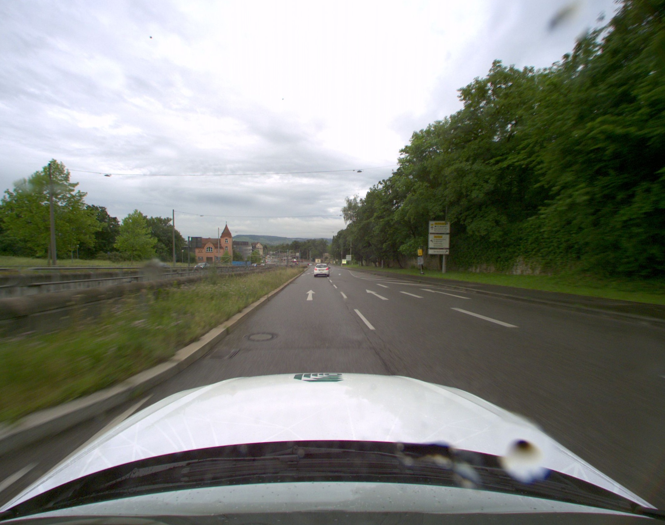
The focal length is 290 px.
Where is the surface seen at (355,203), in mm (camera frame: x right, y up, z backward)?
(5041, 13680, -69383)

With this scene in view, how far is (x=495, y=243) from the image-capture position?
2540 cm

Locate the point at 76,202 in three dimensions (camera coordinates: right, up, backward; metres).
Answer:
(-30.97, 7.20, -33.48)

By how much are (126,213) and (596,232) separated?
58.0 m

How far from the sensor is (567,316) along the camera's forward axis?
8213 mm

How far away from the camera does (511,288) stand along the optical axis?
1495 centimetres

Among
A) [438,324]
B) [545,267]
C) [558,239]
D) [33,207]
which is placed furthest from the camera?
[33,207]

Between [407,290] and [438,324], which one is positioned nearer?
[438,324]

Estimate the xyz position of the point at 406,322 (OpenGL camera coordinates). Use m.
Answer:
(1.78, -1.45, -7.27)

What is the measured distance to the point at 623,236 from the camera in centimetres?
1332

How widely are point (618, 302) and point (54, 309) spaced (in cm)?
1444

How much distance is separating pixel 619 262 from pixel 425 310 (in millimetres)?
11200

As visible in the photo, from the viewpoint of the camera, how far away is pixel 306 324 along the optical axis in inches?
287

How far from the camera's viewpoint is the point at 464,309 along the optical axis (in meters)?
9.41

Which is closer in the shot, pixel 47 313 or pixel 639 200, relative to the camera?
pixel 47 313

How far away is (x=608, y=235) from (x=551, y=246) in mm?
6602

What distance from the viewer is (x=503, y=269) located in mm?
24811

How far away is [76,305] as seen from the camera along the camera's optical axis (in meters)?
4.62

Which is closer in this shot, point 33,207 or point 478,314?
point 478,314

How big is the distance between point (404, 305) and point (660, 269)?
11698 millimetres

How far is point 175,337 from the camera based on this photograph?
15.8 feet

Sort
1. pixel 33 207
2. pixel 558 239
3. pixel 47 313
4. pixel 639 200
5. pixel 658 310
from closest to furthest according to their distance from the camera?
pixel 47 313 → pixel 658 310 → pixel 639 200 → pixel 558 239 → pixel 33 207

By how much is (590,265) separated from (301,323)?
1613cm
